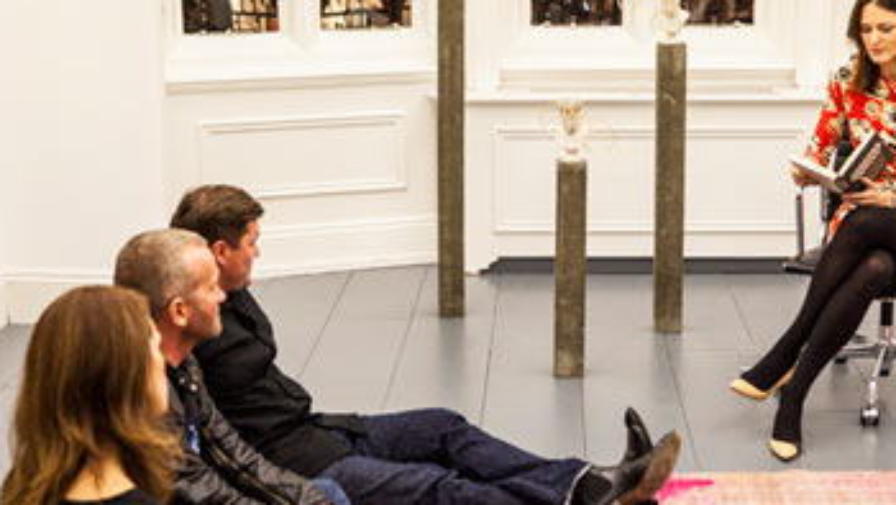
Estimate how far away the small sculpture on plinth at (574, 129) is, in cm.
531.2
